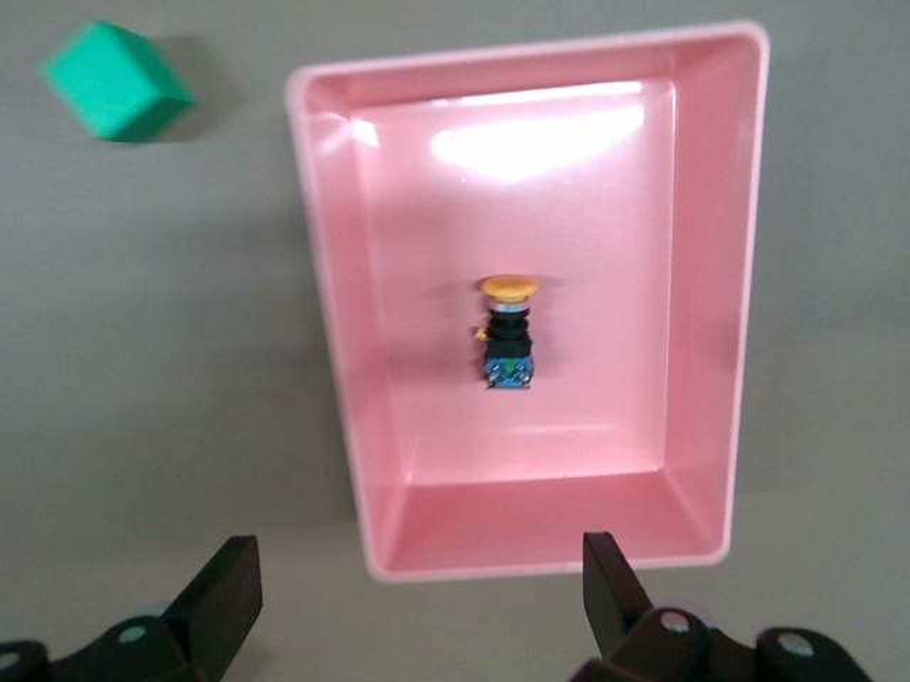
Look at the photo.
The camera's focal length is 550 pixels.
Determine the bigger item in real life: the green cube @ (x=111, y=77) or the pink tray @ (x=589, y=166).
pink tray
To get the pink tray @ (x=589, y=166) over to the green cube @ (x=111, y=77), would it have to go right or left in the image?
left
